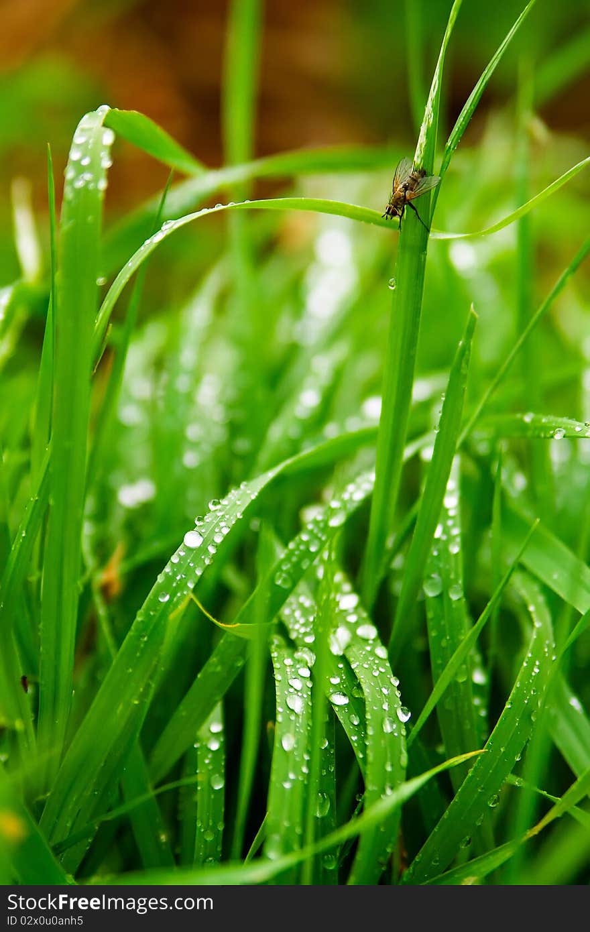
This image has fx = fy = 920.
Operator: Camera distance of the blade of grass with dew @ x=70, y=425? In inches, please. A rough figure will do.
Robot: approx. 4 in
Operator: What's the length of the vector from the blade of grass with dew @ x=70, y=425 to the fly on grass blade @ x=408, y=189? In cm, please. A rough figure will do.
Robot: approx. 5 cm
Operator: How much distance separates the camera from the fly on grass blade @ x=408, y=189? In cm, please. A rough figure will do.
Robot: approx. 10 cm
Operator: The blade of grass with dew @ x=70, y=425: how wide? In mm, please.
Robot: approx. 4 mm
